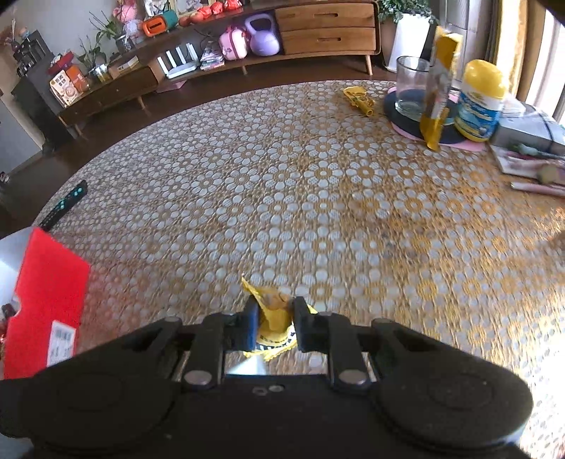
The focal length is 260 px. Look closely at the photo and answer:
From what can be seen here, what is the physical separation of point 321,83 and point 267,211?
277mm

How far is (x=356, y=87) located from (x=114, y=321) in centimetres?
48.1

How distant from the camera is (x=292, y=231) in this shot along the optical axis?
0.261 meters

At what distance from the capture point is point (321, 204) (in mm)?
270

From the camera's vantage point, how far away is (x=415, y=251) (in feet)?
0.732

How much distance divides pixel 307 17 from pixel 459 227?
52.12 inches

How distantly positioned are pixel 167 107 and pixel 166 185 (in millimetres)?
1521

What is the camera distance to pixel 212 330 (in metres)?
0.082

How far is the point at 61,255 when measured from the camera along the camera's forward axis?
25.0cm

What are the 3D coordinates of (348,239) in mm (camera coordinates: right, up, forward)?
(68, 1, 245)

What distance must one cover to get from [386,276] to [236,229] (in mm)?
159

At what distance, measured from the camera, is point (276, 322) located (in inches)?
5.09

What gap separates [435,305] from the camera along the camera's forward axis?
195mm

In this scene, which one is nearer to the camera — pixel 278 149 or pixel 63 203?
pixel 278 149

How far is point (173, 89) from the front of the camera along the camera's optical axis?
5.274ft

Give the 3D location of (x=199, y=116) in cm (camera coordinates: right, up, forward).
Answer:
(-13.8, 21.9, 41.5)

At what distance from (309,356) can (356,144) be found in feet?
0.815

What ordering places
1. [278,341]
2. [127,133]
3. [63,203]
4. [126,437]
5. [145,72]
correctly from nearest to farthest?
[126,437], [278,341], [63,203], [145,72], [127,133]

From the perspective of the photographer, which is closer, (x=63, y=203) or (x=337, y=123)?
(x=337, y=123)

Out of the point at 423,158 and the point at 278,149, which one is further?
the point at 278,149

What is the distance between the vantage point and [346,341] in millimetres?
74

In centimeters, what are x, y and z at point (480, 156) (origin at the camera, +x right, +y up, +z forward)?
(26.9, 11.1, 25.7)

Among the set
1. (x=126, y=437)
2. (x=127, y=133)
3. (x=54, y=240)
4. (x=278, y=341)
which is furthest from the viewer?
(x=127, y=133)
